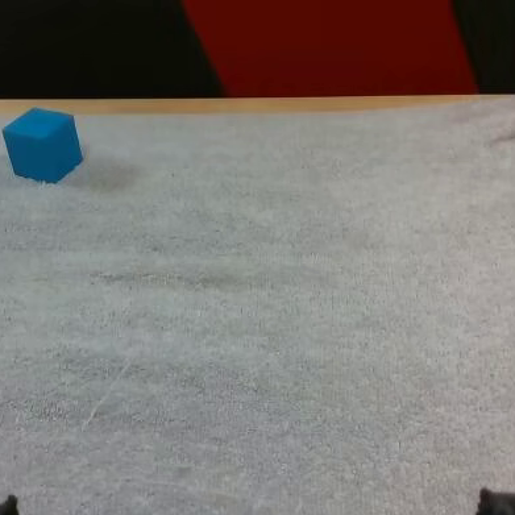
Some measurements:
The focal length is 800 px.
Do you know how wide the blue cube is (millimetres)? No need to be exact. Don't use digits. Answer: fifty-five millimetres
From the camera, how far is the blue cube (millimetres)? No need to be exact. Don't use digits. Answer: six hundred ten millimetres
